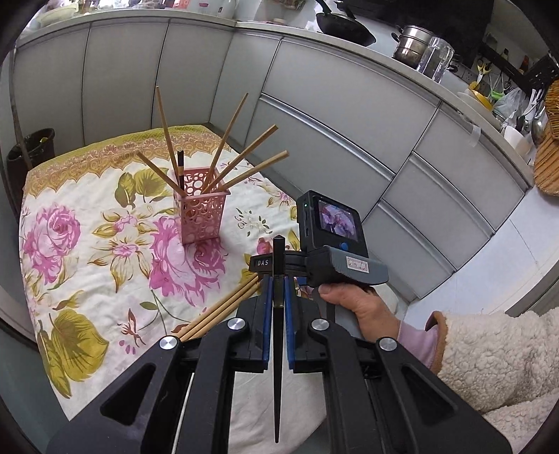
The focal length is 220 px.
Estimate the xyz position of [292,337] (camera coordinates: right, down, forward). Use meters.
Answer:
(0.005, 0.041, 0.073)

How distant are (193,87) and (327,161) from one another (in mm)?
879

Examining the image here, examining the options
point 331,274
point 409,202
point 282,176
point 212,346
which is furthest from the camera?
point 282,176

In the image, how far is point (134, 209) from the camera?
34.3 centimetres

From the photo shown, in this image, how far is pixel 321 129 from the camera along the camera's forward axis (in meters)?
0.81

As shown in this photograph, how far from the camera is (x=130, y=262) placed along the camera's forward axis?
0.28 m

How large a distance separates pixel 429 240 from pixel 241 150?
104.4cm

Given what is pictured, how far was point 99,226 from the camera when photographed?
287 mm

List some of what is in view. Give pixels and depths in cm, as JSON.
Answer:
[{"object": "pink perforated holder", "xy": [200, 213], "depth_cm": 30.9}, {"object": "single dark chopstick", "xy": [278, 252], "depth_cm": 12.2}]

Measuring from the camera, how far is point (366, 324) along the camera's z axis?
0.17m

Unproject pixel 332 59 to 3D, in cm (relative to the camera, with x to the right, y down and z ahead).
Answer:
(20.4, -65.2, 64.5)

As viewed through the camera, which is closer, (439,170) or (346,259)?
(346,259)

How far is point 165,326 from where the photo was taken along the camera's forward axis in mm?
235

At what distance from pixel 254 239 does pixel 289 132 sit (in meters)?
0.69

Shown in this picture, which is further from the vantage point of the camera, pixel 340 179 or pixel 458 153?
pixel 340 179

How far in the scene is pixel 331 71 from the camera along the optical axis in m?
0.67

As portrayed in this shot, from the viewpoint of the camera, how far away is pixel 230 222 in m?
0.41

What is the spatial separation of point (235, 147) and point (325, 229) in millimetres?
1123
